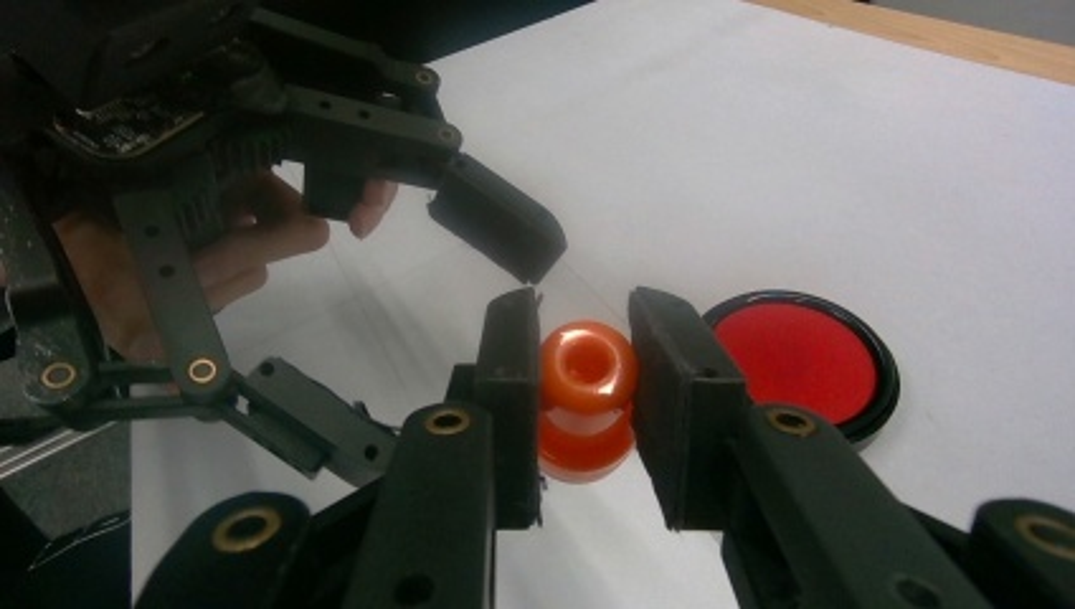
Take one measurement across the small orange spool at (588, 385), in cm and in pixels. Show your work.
Actual size ~ 2.8 cm
Edge pixels: (585, 481), (590, 324)
Size in pixels = sqrt((590 - 585)**2 + (481 - 324)**2) = 157 px
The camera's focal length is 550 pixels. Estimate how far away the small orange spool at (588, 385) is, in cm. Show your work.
Distance = focal length * actual size / size in pixels = 550 * 2.8 / 157 = 9.8 cm
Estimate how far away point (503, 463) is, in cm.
7.5
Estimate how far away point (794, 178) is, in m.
0.28
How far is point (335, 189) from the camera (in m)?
0.17
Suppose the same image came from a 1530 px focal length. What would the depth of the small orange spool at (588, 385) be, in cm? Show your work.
Distance = focal length * actual size / size in pixels = 1530 * 2.8 / 157 = 27.3 cm
